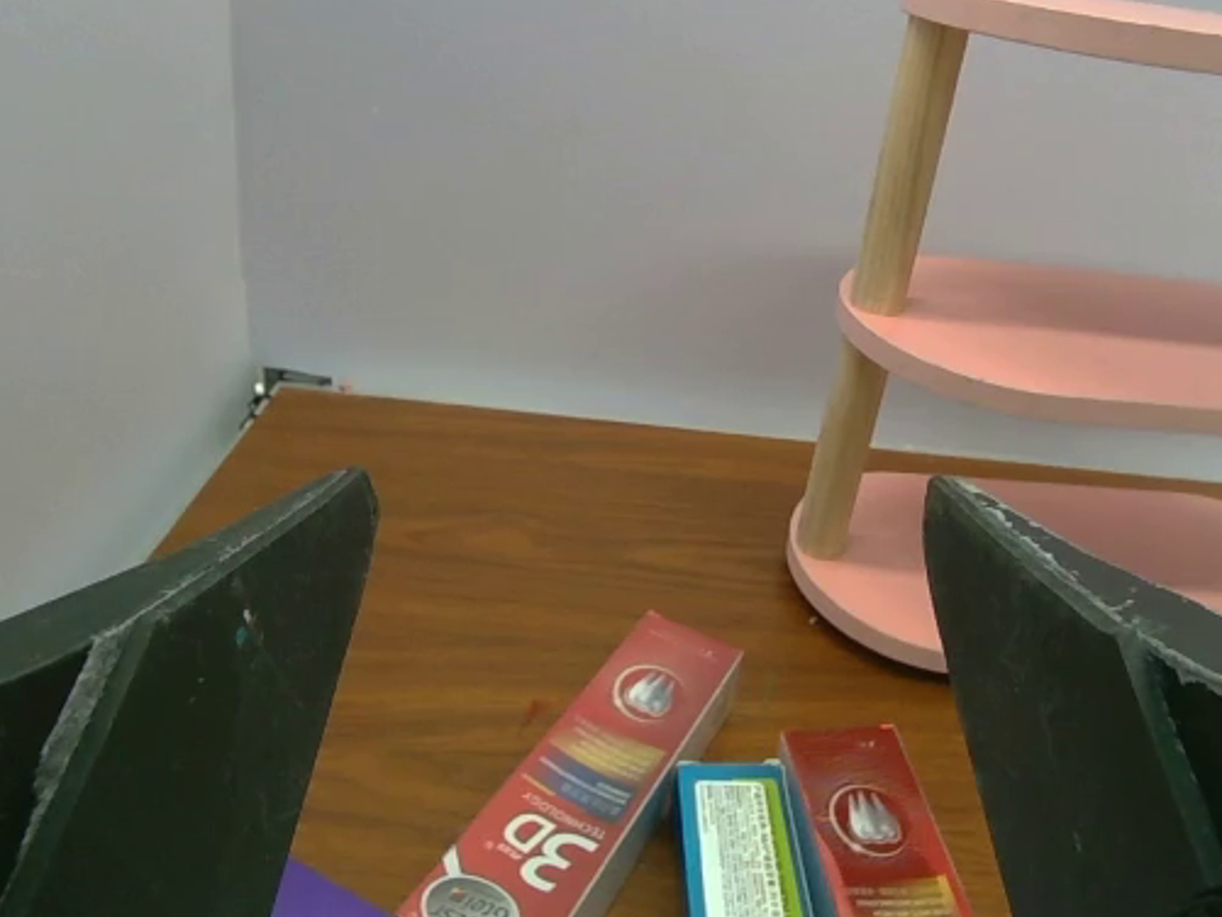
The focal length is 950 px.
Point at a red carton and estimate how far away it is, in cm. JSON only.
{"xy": [554, 842], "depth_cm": 37.6}
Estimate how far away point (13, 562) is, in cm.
47.8
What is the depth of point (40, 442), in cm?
49.0
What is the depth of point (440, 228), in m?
0.712
